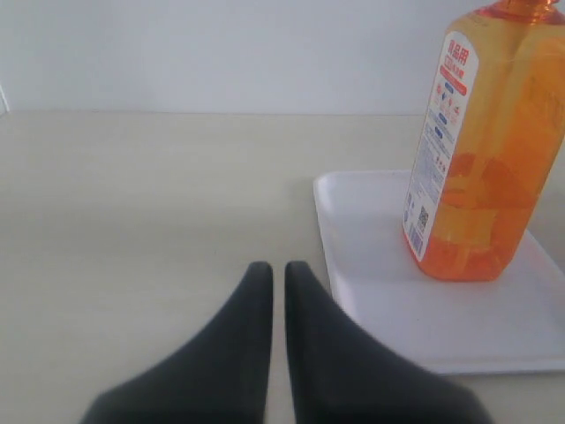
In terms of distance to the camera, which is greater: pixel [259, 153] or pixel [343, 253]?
pixel [259, 153]
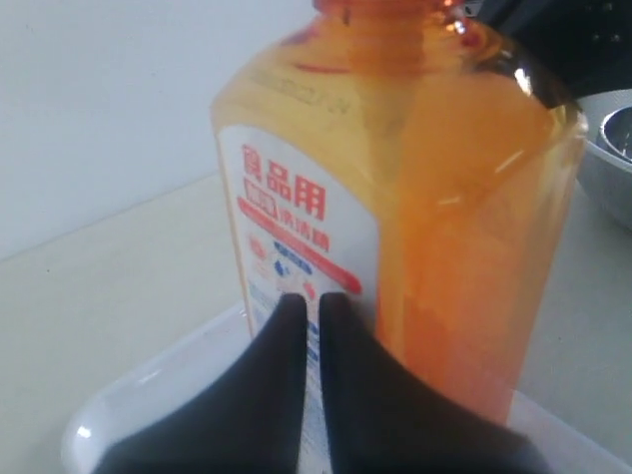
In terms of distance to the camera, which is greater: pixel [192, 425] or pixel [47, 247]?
pixel [47, 247]
